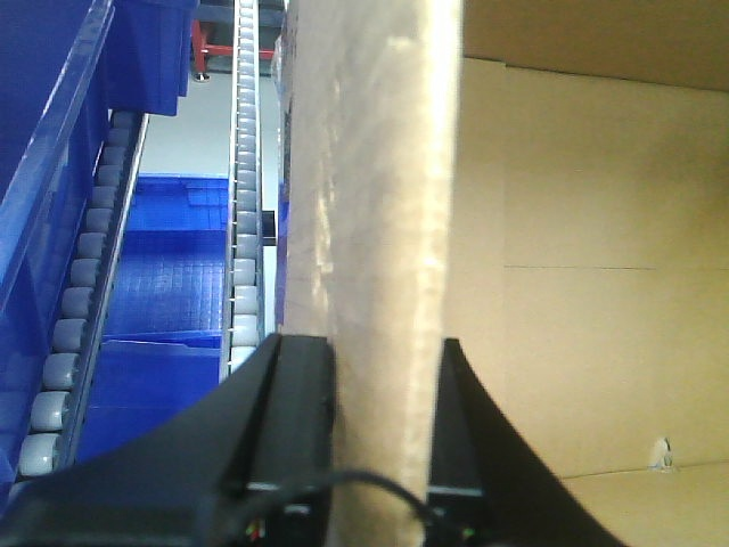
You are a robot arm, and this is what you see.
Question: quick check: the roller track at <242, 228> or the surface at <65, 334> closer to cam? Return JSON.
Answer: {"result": "surface at <65, 334>"}

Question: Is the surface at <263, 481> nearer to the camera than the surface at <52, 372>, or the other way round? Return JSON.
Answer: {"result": "surface at <263, 481>"}

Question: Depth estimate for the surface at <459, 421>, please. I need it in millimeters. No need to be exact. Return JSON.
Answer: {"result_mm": 88}

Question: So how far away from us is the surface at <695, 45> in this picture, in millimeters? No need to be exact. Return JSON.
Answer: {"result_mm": 330}

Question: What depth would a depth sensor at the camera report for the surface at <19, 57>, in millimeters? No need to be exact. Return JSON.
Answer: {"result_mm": 584}

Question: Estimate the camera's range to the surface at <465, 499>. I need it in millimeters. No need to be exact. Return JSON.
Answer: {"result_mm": 72}

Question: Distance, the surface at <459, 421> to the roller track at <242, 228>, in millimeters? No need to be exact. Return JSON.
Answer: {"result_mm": 560}

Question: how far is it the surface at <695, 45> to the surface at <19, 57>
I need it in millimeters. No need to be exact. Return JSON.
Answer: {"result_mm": 601}

